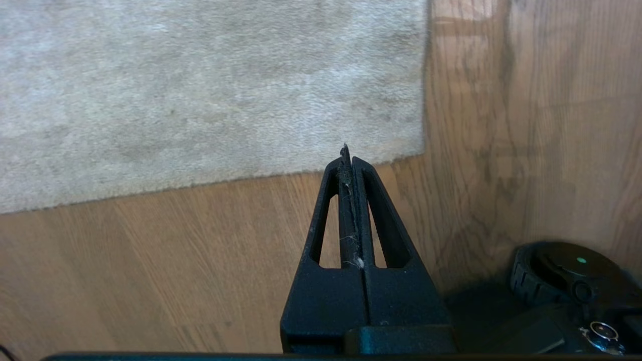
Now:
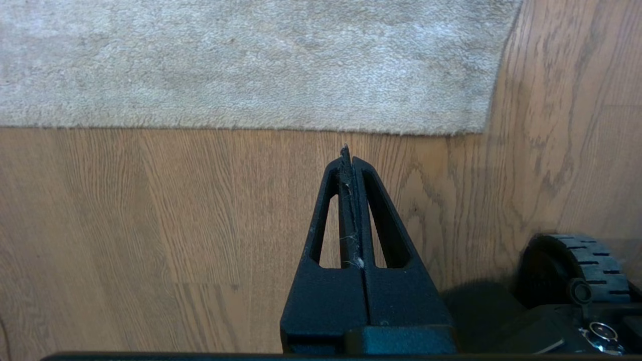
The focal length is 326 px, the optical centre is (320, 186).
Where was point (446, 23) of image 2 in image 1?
[358, 64]
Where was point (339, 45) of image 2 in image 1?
[268, 99]
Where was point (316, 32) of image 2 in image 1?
[244, 92]
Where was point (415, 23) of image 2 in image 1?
[331, 68]
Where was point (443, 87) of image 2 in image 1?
[369, 123]
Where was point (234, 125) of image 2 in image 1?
[192, 183]
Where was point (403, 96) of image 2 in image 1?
[334, 136]
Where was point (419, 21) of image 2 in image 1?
[334, 66]
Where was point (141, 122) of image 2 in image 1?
[112, 193]
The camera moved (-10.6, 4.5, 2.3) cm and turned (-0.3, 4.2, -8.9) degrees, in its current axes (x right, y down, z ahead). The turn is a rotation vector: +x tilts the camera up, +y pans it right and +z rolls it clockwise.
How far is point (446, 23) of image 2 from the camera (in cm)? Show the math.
In image 1: (358, 64)
Lens distortion: small
Without the rotation = (358, 64) rotated by (0.3, -4.2, 8.9) degrees = (352, 68)
Disparity in x = 352 − 446 = -94 px
Pixels from centre = 352 − 320 = 32 px
Depth = (focal length × move right − pixels from centre × move ahead) ÷ disparity = (326 × (-10.6) − 32 × 2.3) ÷ (-94) = (-3455.6 − 73.6) ÷ (-94) = -3529.2 ÷ (-94) = 37.5 cm
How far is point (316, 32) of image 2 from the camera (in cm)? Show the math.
In image 1: (244, 92)
Lens distortion: small
Without the rotation = (244, 92) rotated by (0.3, -4.2, 8.9) degrees = (234, 76)
Disparity in x = 234 − 316 = -82 px
Pixels from centre = 234 − 320 = -86 px
Depth = (focal length × move right − pixels from centre × move ahead) ÷ disparity = (326 × (-10.6) − (-86) × 2.3) ÷ (-82) = (-3455.6 − (-197.8)) ÷ (-82) = -3257.8 ÷ (-82) = 39.7 cm
